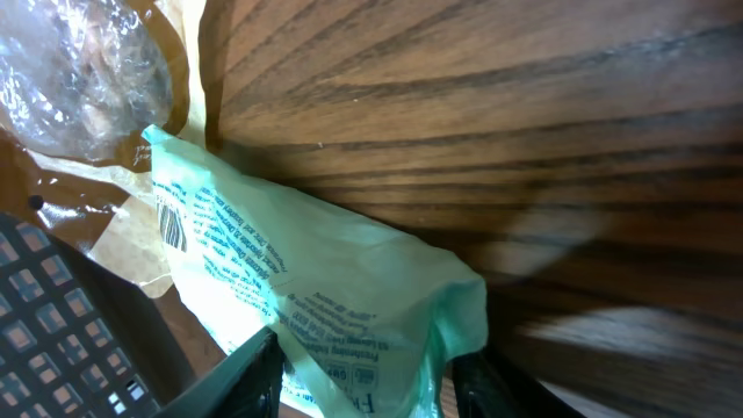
Q: Say whether I should move up or down, in my camera's view, to point at the pale green packet.
A: up
Q: depth from camera for the pale green packet
Answer in millimeters. Roughly is fine. Leave out the unit.
A: 78
